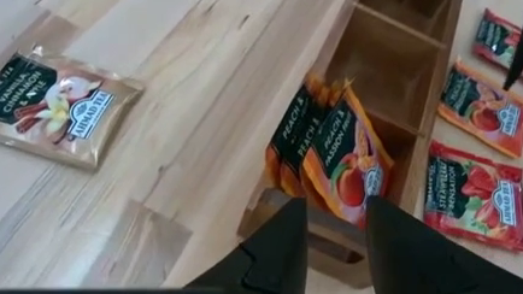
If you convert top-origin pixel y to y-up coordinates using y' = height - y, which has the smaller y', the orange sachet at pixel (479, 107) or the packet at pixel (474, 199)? the packet
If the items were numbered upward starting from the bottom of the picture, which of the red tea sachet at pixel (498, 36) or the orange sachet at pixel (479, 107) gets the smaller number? the orange sachet
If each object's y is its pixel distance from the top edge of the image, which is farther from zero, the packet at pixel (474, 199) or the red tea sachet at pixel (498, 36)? the packet
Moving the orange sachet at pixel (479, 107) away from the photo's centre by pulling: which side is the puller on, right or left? right
